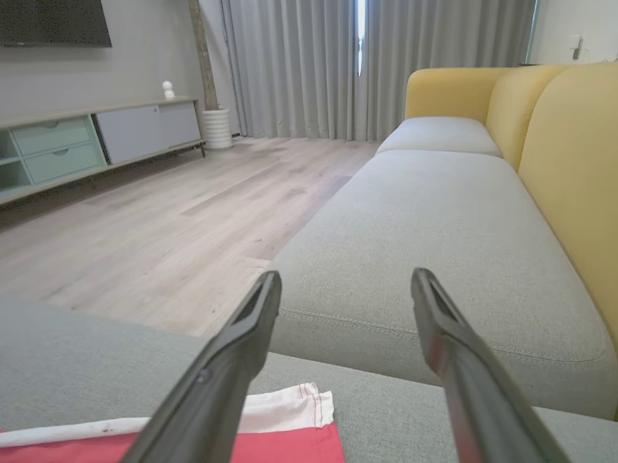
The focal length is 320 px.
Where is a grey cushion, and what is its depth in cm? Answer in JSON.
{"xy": [435, 210], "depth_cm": 71.1}
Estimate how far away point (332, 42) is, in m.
3.05
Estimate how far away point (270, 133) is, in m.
3.63
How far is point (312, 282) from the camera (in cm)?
51.4
